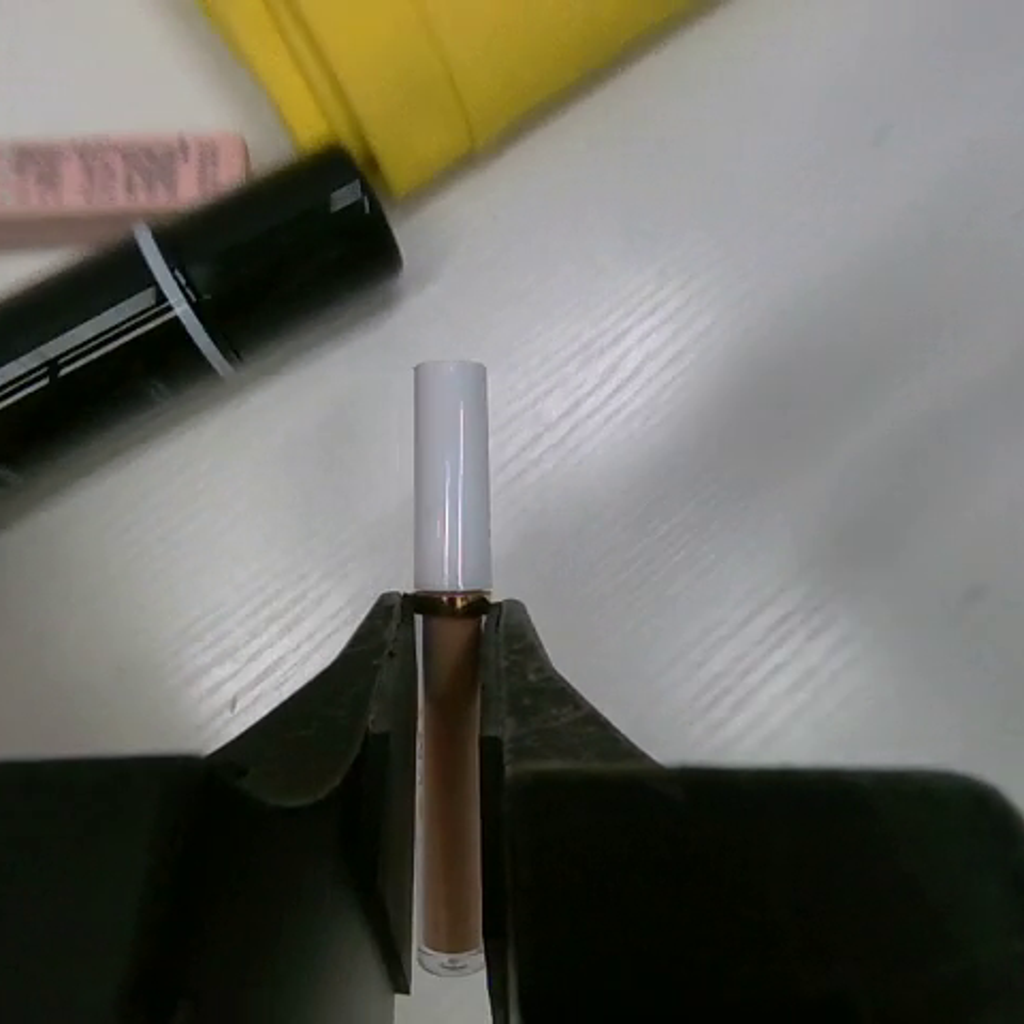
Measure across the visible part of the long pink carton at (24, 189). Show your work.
Physical size ≈ 2.5 cm
Endpoints: (22, 141), (27, 245)
Size in pixels = √((27 − 22)² + (245 − 141)²) = 104 px
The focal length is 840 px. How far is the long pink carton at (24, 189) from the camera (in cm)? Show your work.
Distance from the camera = focal length × physical size ÷ size in pixels = 840 × 2.5 ÷ 104 = 20.2 cm
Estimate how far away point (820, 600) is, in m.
0.220
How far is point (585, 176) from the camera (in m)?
0.228
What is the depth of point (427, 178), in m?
0.212
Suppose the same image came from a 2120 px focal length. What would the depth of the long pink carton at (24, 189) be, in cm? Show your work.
Distance from the camera = focal length × physical size ÷ size in pixels = 2120 × 2.5 ÷ 104 = 51.0 cm
